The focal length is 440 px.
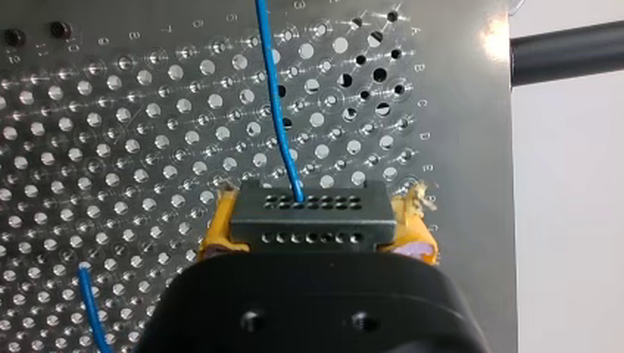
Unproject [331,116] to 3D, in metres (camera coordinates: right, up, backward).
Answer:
(0.013, 0.040, -0.268)

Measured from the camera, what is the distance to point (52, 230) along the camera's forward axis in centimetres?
30.9

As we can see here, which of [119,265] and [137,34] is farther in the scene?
[119,265]

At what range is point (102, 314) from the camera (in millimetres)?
328

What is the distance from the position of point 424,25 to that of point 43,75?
0.233 m

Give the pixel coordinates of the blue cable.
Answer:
(277, 111)

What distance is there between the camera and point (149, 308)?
1.062 feet

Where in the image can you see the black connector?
(309, 203)

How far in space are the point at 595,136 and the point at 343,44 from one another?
0.586ft

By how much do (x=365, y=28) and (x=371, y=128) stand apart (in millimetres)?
58

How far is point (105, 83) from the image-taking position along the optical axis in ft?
0.900

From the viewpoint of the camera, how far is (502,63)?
25.1 centimetres

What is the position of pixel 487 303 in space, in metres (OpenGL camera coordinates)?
(0.119, -0.081, -0.297)

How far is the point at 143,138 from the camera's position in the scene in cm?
28.3

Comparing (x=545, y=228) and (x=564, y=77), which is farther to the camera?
(x=545, y=228)

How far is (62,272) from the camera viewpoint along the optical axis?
321mm

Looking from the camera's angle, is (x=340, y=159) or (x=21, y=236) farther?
(x=21, y=236)

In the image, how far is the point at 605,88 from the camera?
28.0 cm

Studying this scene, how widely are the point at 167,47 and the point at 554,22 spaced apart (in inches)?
9.44
